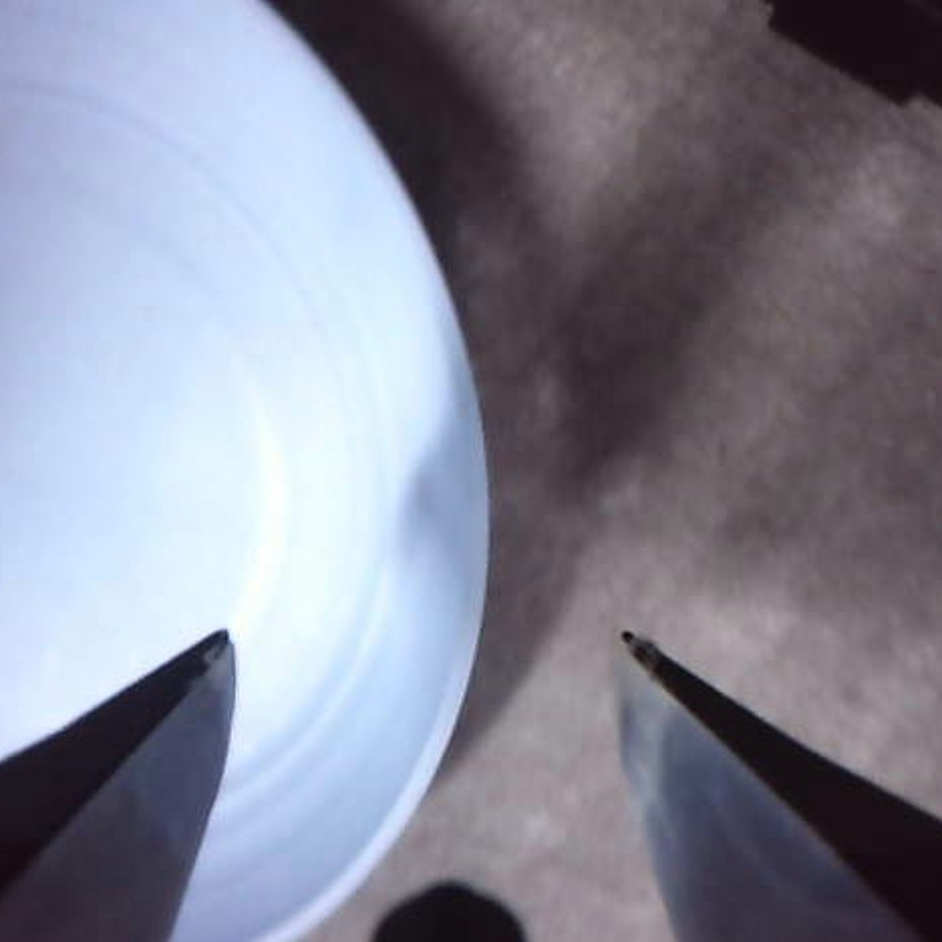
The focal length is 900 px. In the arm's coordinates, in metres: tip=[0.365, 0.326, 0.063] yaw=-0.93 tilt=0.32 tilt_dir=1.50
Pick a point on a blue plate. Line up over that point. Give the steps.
Blue plate: pixel (37, 401)
Going straight down, the gripper lands at: (476, 642)
Error right in the image ≈ -0.091 m
Error up in the image ≈ 0.035 m
Image right, in the arm's axes = (cos(yaw), sin(yaw)) = (cos(-0.93), sin(-0.93)) = (0.598, -0.802)
Image up, in the arm's axes = (-sin(yaw), cos(yaw)) = (0.802, 0.598)
Move = error right × image right + error up × image up = -0.091 × (0.598, -0.802) + 0.035 × (0.802, 0.598) = (-0.026, 0.094) m
New position = tip + move = (0.365, 0.326) + (-0.026, 0.094) = (0.339, 0.420) m
Length of the move = √((-0.026)² + 0.094²) = 0.098 m
Lined up already (within 0.02 m)? 0.098 ≥ 0.02, so no
